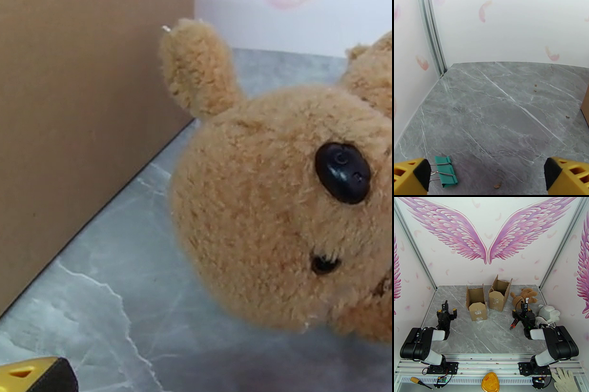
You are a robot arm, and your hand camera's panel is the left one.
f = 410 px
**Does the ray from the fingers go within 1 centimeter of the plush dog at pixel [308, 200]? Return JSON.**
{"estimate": false}

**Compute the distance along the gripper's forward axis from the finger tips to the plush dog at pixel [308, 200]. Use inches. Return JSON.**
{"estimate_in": 2.3}

